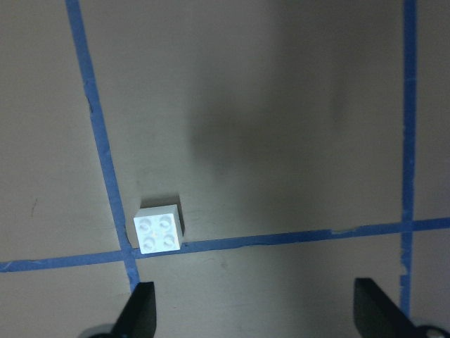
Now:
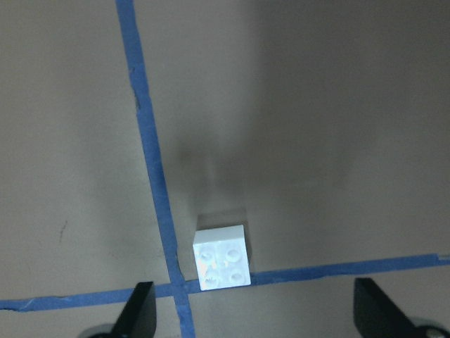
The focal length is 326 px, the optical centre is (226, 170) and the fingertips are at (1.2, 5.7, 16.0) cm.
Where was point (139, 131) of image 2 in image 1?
[92, 130]
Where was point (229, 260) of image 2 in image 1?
[162, 230]
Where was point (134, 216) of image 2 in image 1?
[90, 196]
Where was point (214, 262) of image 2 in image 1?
[150, 231]
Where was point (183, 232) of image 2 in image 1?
[130, 209]
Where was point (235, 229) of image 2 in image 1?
[170, 207]
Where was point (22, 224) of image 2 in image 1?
[2, 201]
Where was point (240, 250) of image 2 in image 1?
[170, 222]
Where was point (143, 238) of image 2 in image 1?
[98, 214]
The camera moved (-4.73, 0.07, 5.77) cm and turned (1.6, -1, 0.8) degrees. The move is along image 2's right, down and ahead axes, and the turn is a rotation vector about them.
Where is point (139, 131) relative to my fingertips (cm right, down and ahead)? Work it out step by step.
Same point in image 1: (92, 130)
Lens distortion: small
Without the rotation = (92, 130) rotated by (-1.6, 1, -0.8) degrees = (99, 141)
Parallax in x = 99 - 139 = -40 px
Pixels from centre = 99 - 226 = -127 px
Depth = (focal length * move right - pixels from centre * move ahead) / parallax = (326 * (-4.73) - (-127) * 5.77) / (-40) = (-1541.98 - (-732.79)) / (-40) = -809.19 / (-40) = 20.2 cm
Right of the camera = (x - centre x) * depth / focal length = (139 - 226) * 20.2 / 326 = -5.4 cm
Down from the camera = (y - centre y) * depth / focal length = (131 - 170) * 20.2 / 326 = -2.4 cm
From the fingertips = (right, down, depth) - fingertips = (-5.4, -2.4, 20.2) - (1.2, 5.7, 16.0) = (-6.6, -8.1, 4.2) cm
Between the fingers? no
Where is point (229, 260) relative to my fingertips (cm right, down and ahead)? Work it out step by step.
Same point in image 1: (162, 230)
Lens distortion: small
Without the rotation = (162, 230) rotated by (-1.6, 1, -0.8) degrees = (168, 240)
Parallax in x = 168 - 229 = -61 px
Pixels from centre = 168 - 226 = -58 px
Depth = (focal length * move right - pixels from centre * move ahead) / parallax = (326 * (-4.73) - (-58) * 5.77) / (-61) = (-1541.98 - (-334.66)) / (-61) = -1207.32 / (-61) = 19.8 cm
Right of the camera = (x - centre x) * depth / focal length = (229 - 226) * 19.8 / 326 = 0.2 cm
Down from the camera = (y - centre y) * depth / focal length = (260 - 170) * 19.8 / 326 = 5.5 cm
From the fingertips = (right, down, depth) - fingertips = (0.2, 5.5, 19.8) - (1.2, 5.7, 16.0) = (-1.0, -0.2, 3.8) cm
Between the fingers? no
